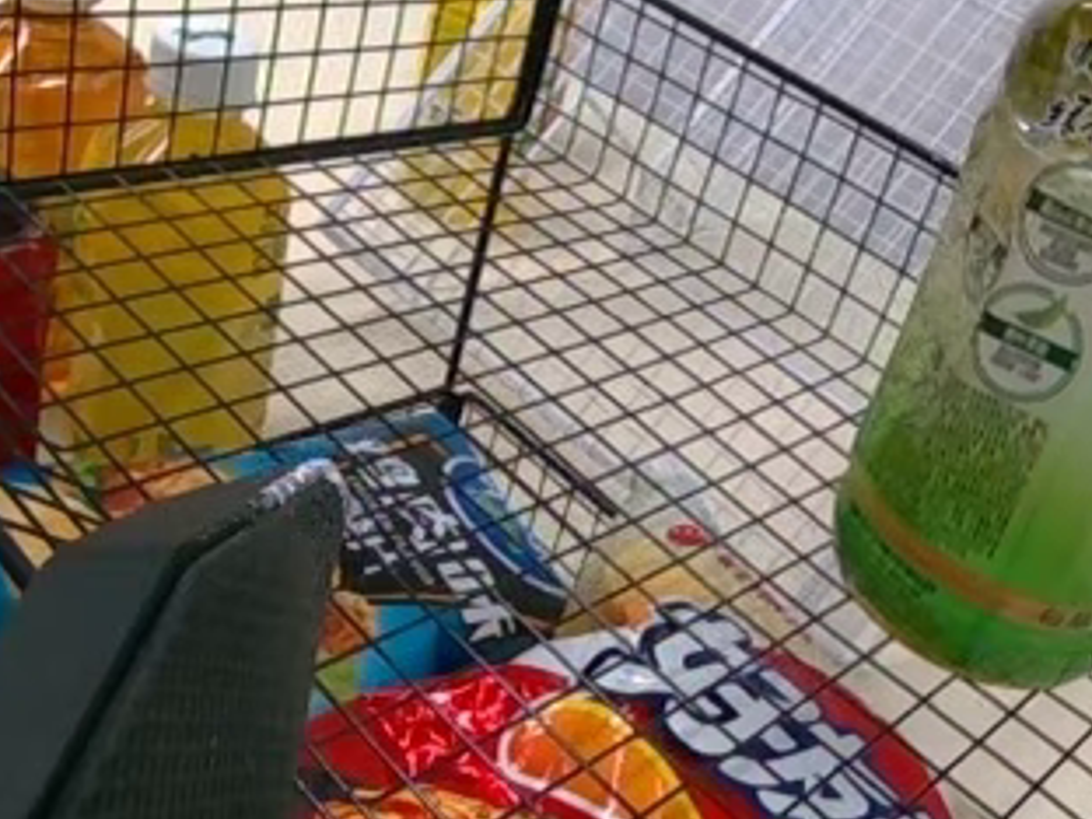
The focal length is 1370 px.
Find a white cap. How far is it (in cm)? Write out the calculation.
Location: (201, 64)
Edges: (204, 15), (204, 110)
Size in pixels = 110 - 15 = 95 px
Real size ≈ 2.5 cm
Distance from the camera = focal length * real size / size in pixels = 1370 * 2.5 / 95 = 36.1 cm
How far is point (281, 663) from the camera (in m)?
0.089
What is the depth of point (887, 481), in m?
0.250
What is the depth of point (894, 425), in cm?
25.0
